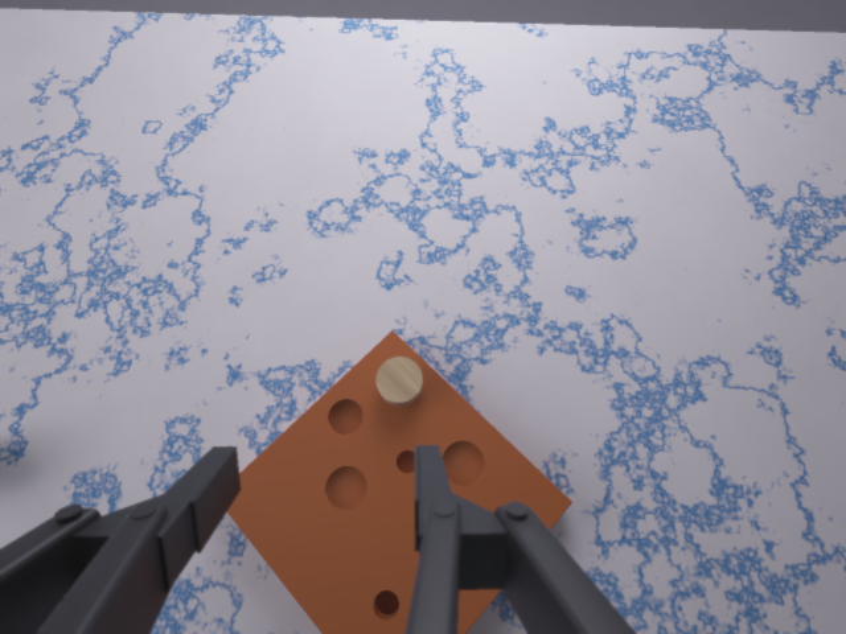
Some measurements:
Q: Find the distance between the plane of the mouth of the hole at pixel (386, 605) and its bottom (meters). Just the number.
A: 0.013
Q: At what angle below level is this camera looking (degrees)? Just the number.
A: 69
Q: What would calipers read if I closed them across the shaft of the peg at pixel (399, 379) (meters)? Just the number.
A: 0.031
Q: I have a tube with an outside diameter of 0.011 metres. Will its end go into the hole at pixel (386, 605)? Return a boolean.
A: True
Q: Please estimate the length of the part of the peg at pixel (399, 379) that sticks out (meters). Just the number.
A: 0.014
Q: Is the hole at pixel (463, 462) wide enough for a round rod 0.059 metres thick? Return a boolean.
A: False
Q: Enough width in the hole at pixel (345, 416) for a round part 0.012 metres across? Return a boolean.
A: True
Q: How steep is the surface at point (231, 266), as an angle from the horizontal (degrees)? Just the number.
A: 0
